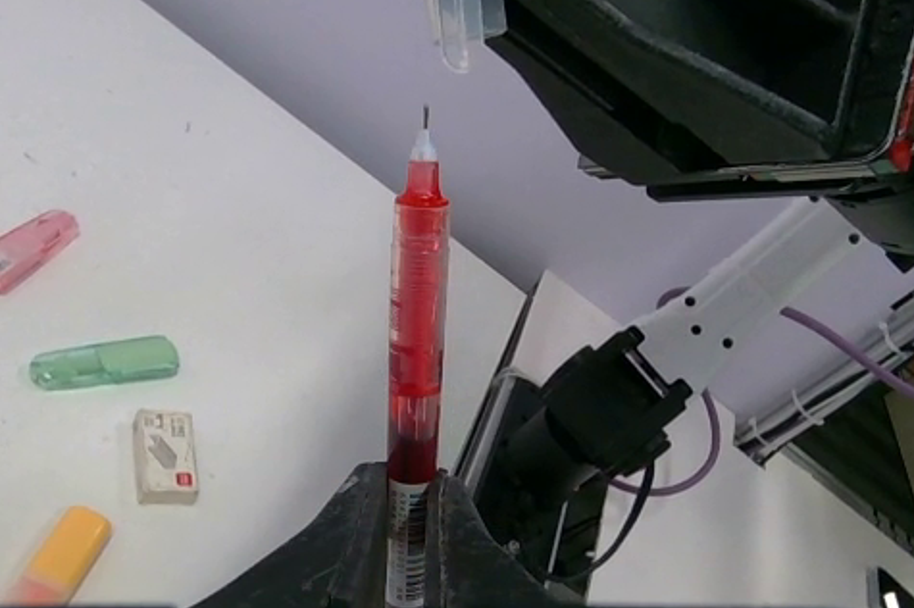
the red pen at <420, 245> vs the green marker at <141, 358> closest: red pen
width of the white eraser at <166, 474> in scene (cm): 3
camera range to the pink marker at <0, 264> (cm): 44
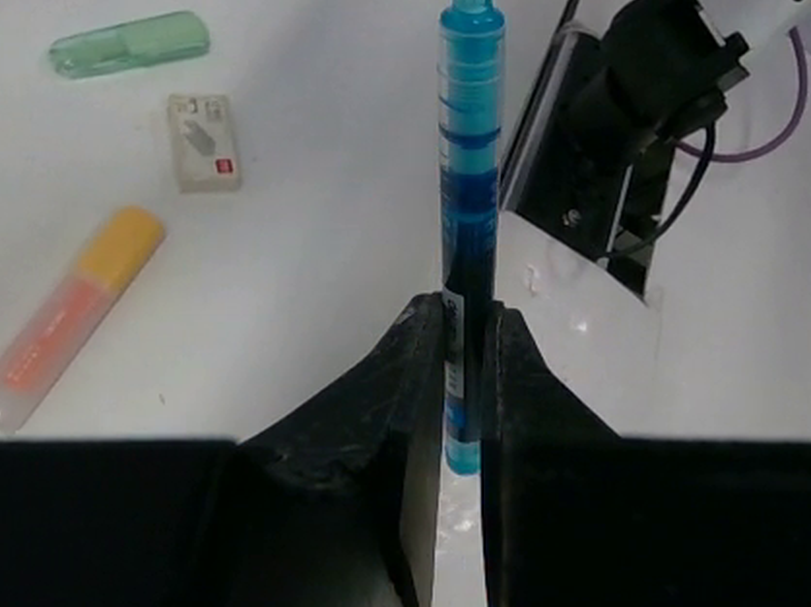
the orange highlighter at <119, 249> vs the blue pen at <468, 64> closest: blue pen
camera range to the white eraser at <200, 123> (cm): 41
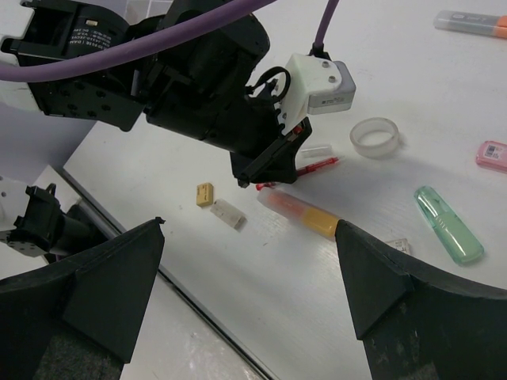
camera range to the green marker at <455, 235> (cm): 29
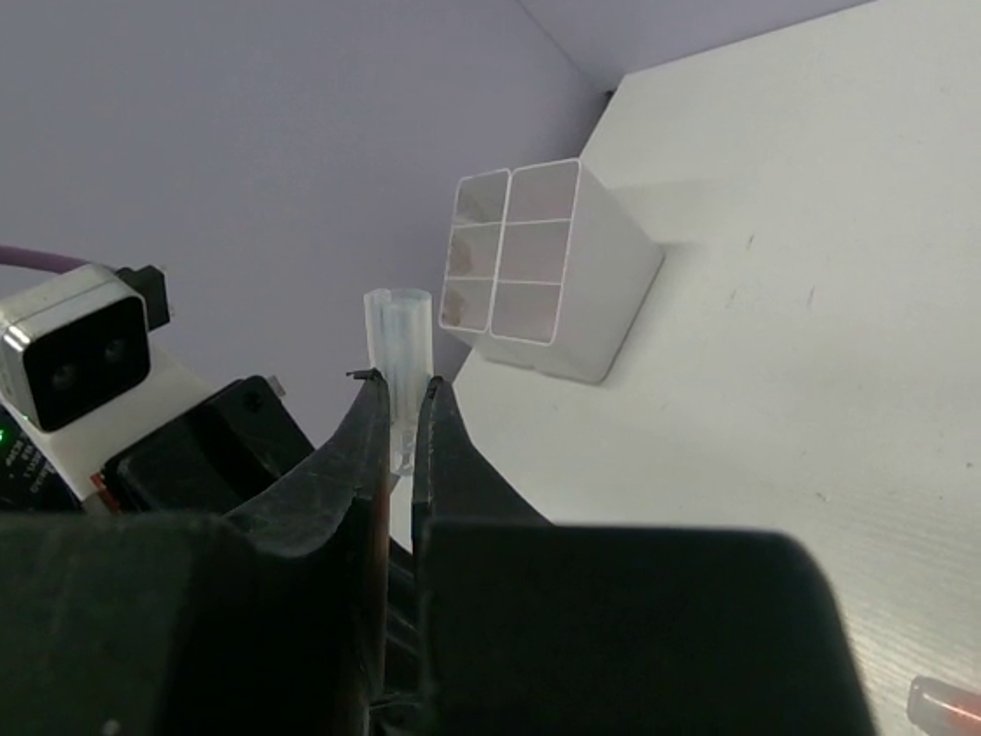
camera range to the white divided container at <579, 263> (cm): 57
